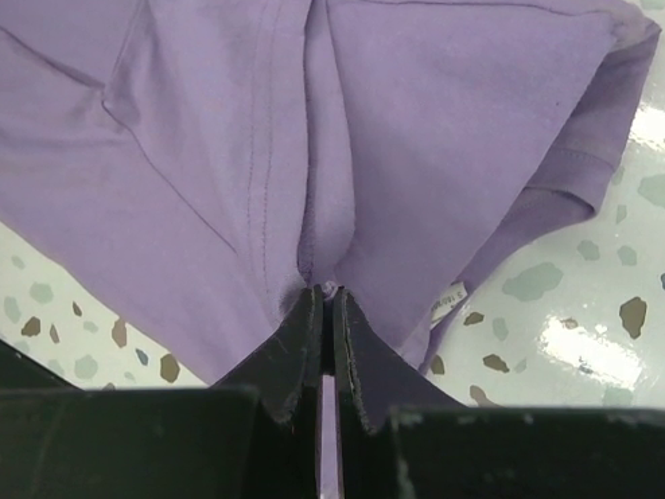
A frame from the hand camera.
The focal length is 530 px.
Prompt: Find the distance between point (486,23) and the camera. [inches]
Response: ~8 inches

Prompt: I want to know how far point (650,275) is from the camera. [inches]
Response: ~9 inches

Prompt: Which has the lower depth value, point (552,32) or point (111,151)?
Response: point (552,32)

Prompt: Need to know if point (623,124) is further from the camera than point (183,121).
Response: no

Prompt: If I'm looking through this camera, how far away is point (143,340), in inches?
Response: ~13 inches

